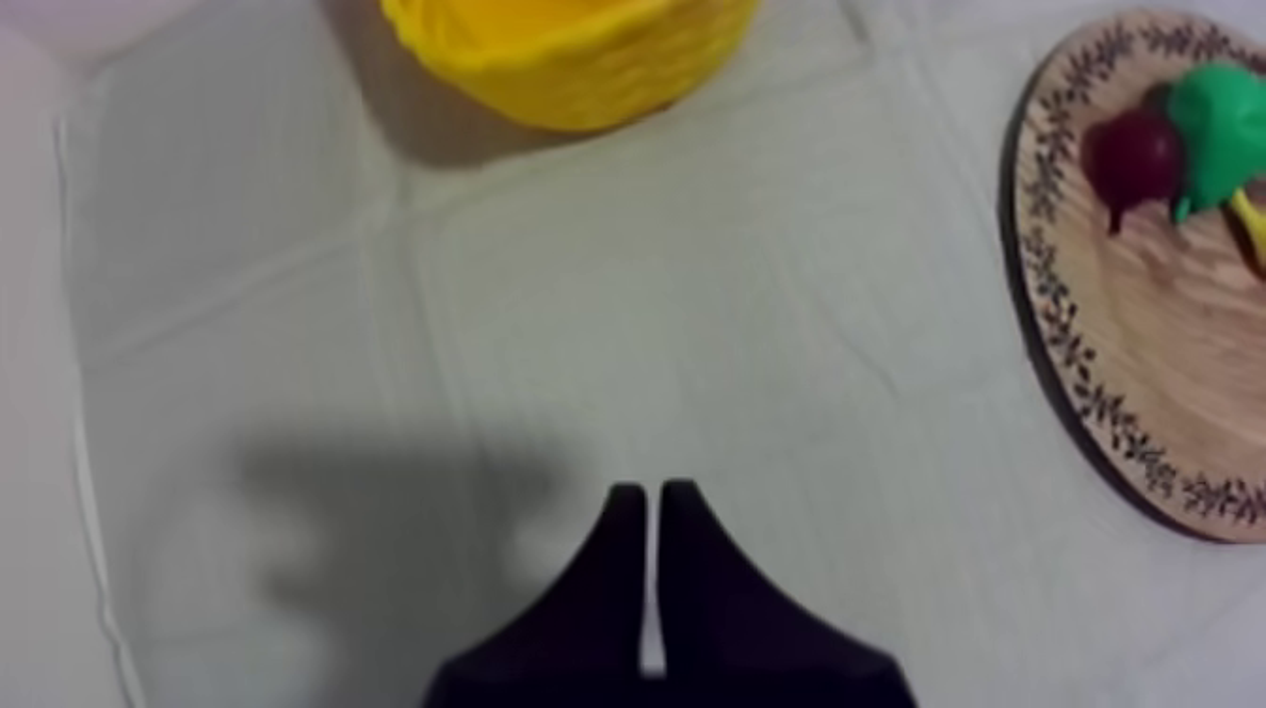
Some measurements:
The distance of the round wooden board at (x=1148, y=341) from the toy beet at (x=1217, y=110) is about 13.5 centimetres.
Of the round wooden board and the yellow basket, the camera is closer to the yellow basket.
